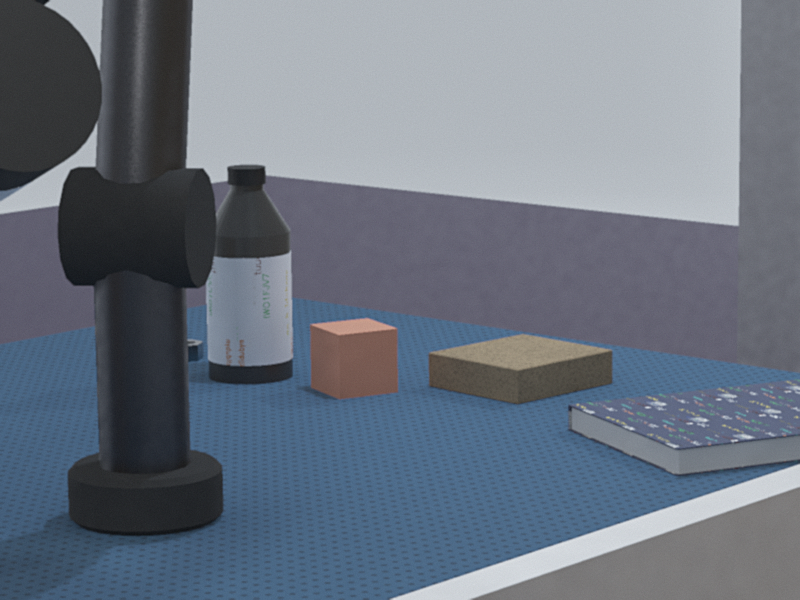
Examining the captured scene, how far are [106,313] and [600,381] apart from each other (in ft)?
1.760

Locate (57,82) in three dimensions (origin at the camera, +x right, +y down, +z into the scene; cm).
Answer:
(-14.6, -9.3, 112.1)

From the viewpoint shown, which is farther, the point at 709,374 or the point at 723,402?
the point at 709,374

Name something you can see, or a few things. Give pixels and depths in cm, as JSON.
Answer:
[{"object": "box", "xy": [520, 368], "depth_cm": 195.9}]

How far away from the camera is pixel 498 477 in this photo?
1740 millimetres

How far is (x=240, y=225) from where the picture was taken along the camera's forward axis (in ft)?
6.650

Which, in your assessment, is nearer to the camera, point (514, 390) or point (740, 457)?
point (740, 457)

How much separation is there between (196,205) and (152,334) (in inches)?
3.27

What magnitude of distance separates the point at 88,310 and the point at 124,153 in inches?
175.07

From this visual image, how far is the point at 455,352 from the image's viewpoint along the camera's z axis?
6.634 feet

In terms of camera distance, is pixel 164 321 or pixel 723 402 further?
pixel 723 402

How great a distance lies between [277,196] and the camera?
25.814 feet

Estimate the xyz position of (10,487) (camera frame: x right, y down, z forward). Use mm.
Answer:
(-256, 123, 1728)

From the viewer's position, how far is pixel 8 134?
110.7cm

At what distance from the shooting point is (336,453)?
1.812 meters

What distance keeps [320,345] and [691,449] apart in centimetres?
37.5

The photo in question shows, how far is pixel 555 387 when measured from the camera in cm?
198.6

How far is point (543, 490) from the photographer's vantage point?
1.704 metres
